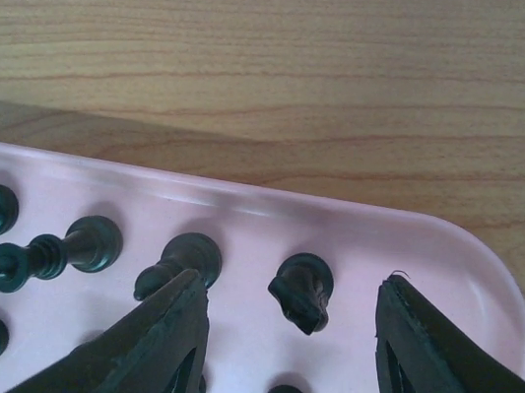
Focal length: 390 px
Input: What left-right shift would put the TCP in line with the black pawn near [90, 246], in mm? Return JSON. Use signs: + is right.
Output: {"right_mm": -64}
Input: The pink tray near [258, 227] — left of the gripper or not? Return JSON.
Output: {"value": true}
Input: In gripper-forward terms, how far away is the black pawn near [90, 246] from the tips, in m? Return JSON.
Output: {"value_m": 0.024}
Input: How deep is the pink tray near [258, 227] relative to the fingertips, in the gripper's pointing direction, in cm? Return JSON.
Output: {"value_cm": 3.1}
